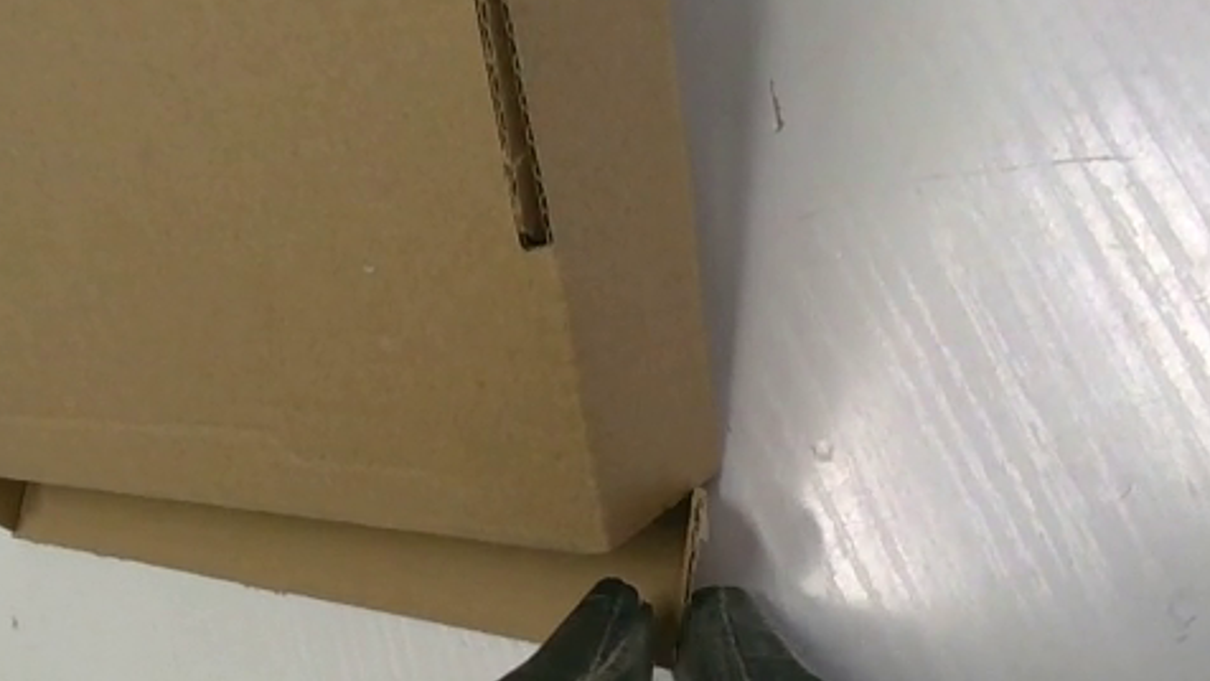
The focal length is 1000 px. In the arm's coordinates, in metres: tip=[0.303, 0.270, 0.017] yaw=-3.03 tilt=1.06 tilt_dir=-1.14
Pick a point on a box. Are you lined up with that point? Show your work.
Box: at (288, 252)
Going straight down, the gripper lands at: (705, 604)
Gap right in the image ≈ -0.046 m
Gap up in the image ≈ 0.051 m
Image right, in the arm's axes = (cos(yaw), sin(yaw)) = (cos(-3.03), sin(-3.03)) = (-0.994, -0.111)
Image up, in the arm's axes = (-sin(yaw), cos(yaw)) = (0.111, -0.994)
Move = gap right * image right + gap up * image up = -0.046 * (-0.994, -0.111) + 0.051 * (0.111, -0.994) = (0.051, -0.046) m
Goal = tip + move = (0.303, 0.270) + (0.051, -0.046) = (0.354, 0.224) m
Length of the move = sqrt(0.051^2 + (-0.046)^2) = 0.069 m
Lined up (within 0.02 m)? 0.069 >= 0.02, so no
